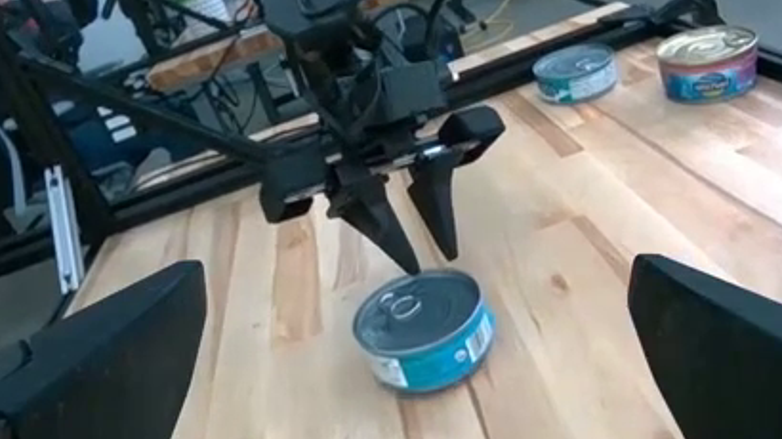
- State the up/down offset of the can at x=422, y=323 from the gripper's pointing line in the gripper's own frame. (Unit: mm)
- 160 mm down
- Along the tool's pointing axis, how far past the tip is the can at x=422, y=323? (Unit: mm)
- 239 mm
